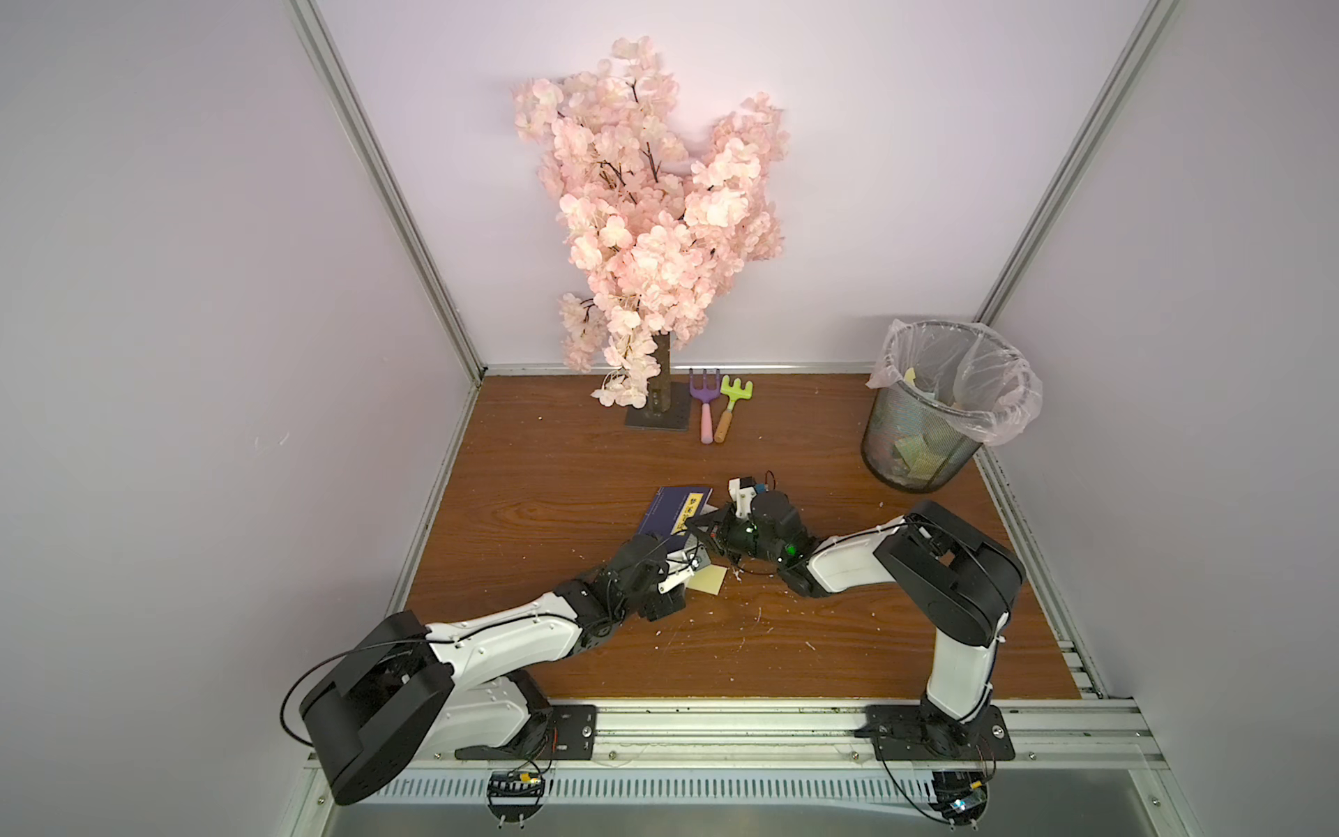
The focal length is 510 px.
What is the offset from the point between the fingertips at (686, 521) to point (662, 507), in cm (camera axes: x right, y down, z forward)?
-4.7, -1.1, 7.5
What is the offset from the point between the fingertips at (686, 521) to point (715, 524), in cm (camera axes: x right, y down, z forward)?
4.6, -1.5, -9.0
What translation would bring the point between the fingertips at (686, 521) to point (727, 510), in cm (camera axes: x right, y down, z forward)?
6.8, -3.4, -7.5
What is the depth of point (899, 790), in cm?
70.5
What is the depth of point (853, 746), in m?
0.740
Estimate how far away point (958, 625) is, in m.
0.496
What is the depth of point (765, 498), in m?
0.762
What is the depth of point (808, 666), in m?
0.813
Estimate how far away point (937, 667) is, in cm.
60.7
